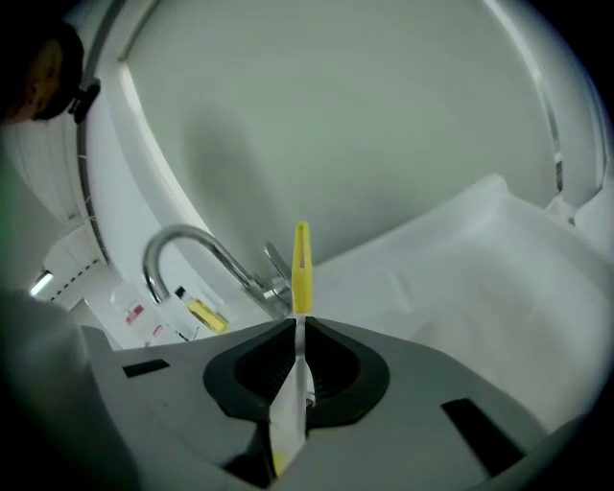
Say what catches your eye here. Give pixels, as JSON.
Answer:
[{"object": "brush", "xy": [301, 265]}]

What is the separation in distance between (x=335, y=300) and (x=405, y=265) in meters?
0.130

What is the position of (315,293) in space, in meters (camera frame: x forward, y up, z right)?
(0.275, -0.095, 0.017)

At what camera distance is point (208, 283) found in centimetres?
40.1

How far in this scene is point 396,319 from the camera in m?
0.163

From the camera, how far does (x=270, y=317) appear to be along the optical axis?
0.306 meters

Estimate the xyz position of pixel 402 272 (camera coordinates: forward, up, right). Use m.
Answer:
(0.197, -0.042, 0.148)

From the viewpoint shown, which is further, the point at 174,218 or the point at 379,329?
the point at 174,218

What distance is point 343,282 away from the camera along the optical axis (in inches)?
9.91

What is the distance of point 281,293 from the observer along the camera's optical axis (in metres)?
0.247

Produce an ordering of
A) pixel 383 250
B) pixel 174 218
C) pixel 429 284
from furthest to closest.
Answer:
pixel 174 218, pixel 383 250, pixel 429 284

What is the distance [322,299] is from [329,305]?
20 mm

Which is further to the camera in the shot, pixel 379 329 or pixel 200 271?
pixel 200 271

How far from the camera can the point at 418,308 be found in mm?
154

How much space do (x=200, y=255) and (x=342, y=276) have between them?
1.408 feet

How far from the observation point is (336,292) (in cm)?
25.0

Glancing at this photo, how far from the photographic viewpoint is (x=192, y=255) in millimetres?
385

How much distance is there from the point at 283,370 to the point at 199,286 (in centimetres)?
47.7
